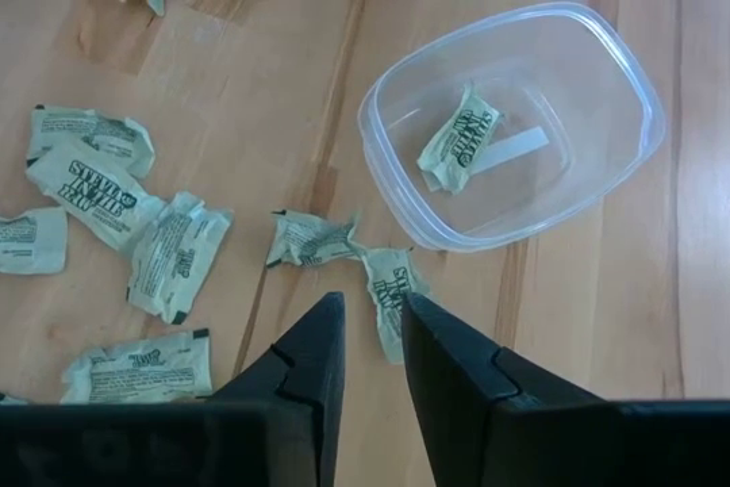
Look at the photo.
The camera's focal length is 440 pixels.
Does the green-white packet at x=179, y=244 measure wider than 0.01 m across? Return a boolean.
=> True
